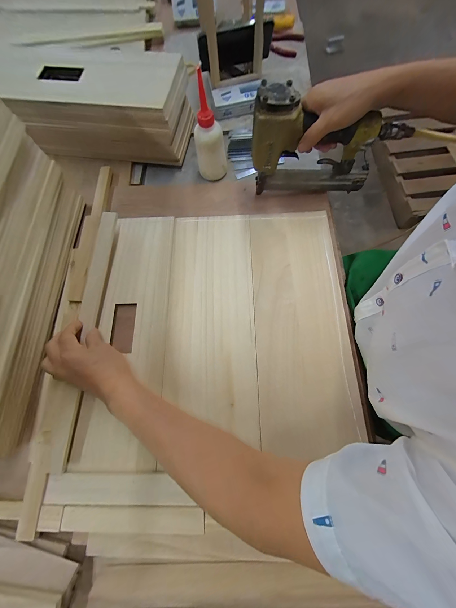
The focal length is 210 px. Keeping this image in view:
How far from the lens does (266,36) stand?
18.05 inches

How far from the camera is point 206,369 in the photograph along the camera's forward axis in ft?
1.130

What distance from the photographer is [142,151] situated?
1.519ft

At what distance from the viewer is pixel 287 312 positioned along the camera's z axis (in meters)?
0.368

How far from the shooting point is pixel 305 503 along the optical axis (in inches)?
6.28

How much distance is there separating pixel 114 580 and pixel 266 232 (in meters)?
0.550

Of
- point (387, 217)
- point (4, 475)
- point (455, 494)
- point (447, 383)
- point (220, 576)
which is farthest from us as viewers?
point (387, 217)

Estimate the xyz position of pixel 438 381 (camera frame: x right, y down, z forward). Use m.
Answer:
(0.161, 0.059, 0.161)

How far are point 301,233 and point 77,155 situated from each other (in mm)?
561

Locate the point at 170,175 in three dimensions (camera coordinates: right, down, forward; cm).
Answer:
(-13.6, -30.6, 50.1)

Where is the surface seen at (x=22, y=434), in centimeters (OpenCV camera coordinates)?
(-32.4, 20.6, 33.3)

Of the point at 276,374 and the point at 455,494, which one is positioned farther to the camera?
the point at 276,374

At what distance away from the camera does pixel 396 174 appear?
1183mm

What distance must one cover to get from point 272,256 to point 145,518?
0.438 metres

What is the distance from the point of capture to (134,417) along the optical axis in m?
0.249

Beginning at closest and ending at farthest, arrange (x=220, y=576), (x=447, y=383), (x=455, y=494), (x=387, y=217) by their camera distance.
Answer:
(x=455, y=494) < (x=447, y=383) < (x=220, y=576) < (x=387, y=217)

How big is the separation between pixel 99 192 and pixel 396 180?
1.479 m

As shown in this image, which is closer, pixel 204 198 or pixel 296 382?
pixel 296 382

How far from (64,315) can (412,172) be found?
171.4cm

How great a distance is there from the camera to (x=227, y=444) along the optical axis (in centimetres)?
22.6

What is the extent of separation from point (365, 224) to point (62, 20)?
4.936 ft

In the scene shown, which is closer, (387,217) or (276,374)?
(276,374)

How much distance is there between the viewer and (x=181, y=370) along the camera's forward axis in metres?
0.342
